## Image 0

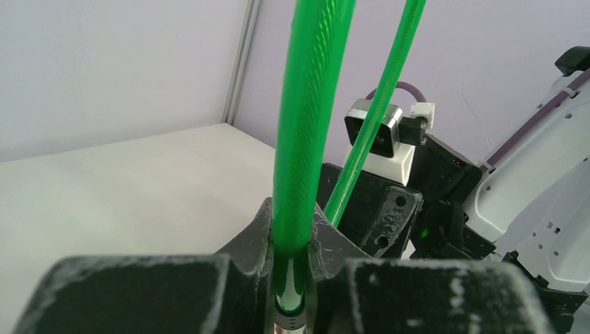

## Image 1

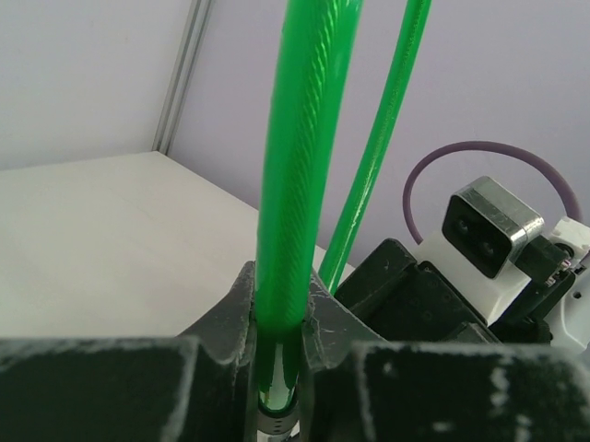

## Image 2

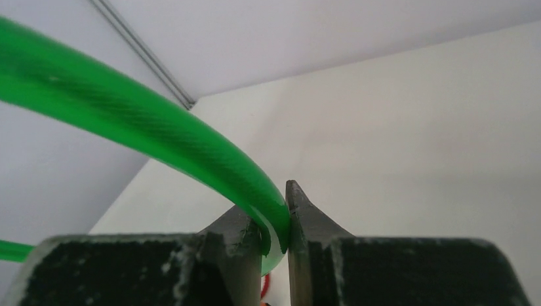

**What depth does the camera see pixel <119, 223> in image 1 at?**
576 mm, roughly.

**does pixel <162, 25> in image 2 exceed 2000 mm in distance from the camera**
No

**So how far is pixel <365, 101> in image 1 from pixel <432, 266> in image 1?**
Close to 554 mm.

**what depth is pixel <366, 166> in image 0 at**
Pixel <366, 166> in image 0 sits about 246 mm away.

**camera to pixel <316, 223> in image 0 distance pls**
Its depth is about 106 mm.

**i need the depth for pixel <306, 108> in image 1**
Estimated at 68 mm.

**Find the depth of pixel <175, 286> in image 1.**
The camera is 508 mm from pixel <175, 286> in image 1.

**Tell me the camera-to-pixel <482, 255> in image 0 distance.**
The camera is 312 mm from pixel <482, 255> in image 0.

